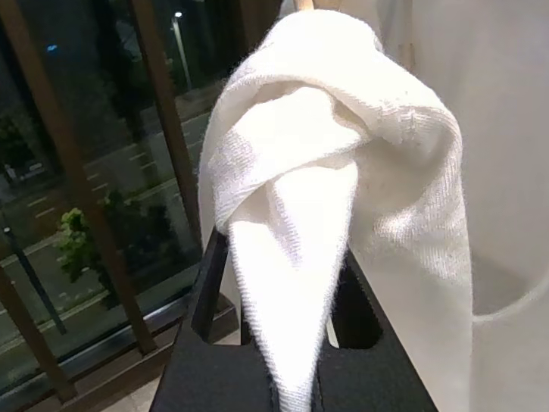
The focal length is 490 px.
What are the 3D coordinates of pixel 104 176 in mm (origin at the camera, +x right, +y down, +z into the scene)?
(-216, -37, 610)

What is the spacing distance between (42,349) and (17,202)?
0.668 feet

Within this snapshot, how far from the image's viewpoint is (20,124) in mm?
521

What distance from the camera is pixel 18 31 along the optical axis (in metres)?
0.470

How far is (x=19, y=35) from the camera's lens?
1.550 ft

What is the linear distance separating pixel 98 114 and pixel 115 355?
37.0cm

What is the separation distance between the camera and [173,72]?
2.018 feet

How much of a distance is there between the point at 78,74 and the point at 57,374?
0.402m

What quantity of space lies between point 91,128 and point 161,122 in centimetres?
8.7

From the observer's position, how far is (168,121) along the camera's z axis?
2.015 feet

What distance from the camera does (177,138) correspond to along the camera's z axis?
24.72 inches

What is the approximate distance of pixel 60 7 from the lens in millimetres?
504

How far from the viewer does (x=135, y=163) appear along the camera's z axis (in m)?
0.630

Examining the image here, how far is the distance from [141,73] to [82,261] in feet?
0.845

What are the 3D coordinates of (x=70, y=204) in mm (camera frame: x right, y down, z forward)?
(-256, -2, 594)

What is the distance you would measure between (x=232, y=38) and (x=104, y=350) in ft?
1.585

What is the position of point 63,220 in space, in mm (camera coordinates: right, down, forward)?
(-265, 18, 596)

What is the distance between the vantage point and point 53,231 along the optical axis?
23.34 inches
